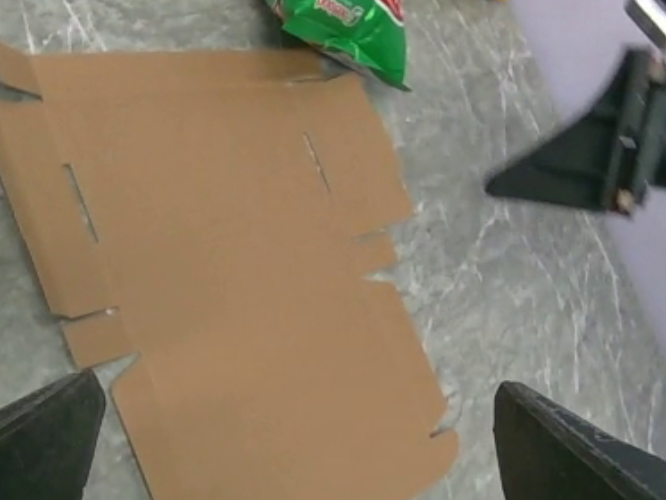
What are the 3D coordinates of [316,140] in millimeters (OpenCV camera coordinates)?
(-13, -85, 557)

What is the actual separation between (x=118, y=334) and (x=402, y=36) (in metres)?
0.337

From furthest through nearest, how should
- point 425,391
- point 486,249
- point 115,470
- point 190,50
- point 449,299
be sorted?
1. point 486,249
2. point 449,299
3. point 425,391
4. point 190,50
5. point 115,470

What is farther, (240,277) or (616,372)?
(616,372)

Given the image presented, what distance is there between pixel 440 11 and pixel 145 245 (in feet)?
1.446

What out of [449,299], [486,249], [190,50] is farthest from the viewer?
[486,249]

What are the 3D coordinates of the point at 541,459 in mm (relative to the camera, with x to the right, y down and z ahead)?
(35, 35, 115)

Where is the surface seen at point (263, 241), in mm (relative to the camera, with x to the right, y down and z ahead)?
(-49, -5, 490)

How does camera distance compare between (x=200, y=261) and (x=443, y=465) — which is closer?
(x=200, y=261)

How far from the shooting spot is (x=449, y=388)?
55.7cm

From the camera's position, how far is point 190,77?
1.635ft

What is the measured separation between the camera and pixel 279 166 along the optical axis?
0.523m

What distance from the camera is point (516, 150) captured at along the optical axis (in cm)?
73.5

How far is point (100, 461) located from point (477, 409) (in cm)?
31.7

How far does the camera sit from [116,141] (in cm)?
44.5

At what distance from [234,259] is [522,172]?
0.642 feet

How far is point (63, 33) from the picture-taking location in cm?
44.7

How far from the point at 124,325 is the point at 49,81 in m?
0.157

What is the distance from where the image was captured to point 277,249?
0.496m

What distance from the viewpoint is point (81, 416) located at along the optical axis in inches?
5.37

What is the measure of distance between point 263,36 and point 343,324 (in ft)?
0.766

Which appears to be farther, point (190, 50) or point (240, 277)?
point (190, 50)

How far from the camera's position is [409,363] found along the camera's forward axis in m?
0.538
